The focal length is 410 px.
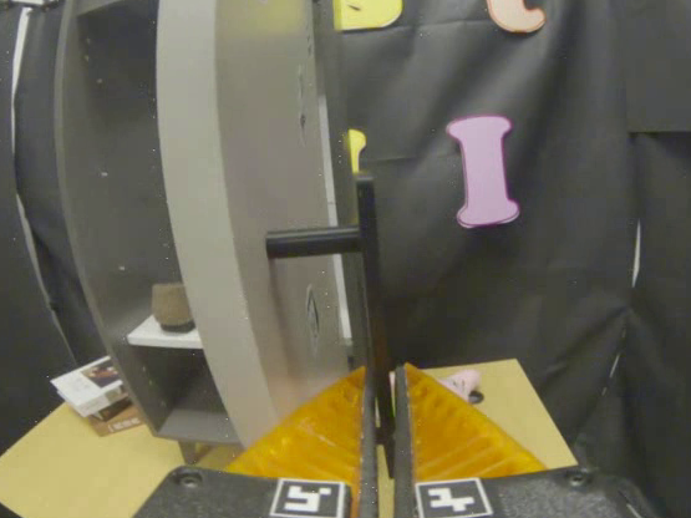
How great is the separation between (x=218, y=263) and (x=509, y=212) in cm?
99.8

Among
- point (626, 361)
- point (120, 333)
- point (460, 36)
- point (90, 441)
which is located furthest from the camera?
point (626, 361)

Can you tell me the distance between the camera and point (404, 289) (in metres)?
1.086

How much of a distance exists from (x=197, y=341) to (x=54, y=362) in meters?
0.982

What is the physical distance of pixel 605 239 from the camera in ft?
3.178

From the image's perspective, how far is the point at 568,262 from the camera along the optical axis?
3.305ft

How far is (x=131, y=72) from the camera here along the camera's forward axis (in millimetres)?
582

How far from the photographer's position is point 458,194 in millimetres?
989

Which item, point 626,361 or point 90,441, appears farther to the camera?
point 626,361

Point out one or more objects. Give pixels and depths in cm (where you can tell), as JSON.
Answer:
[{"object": "brownish shoe", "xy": [174, 305], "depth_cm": 54.1}, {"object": "pale grey shoe cabinet door", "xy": [237, 132]}, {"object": "dark grey shoe cabinet", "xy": [108, 172], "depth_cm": 55.1}, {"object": "door handle", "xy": [369, 309]}]

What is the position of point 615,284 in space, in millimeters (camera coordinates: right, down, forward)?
(781, 104, 1004)

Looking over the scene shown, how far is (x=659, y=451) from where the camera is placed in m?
0.776

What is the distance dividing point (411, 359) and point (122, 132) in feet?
3.251

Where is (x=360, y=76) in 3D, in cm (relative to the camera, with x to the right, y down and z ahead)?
(3.0, -51.9, 92.3)

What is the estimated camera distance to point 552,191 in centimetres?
95.4

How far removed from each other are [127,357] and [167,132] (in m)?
0.592

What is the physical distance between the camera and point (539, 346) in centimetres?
110.5

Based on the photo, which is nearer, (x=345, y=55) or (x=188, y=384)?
(x=188, y=384)
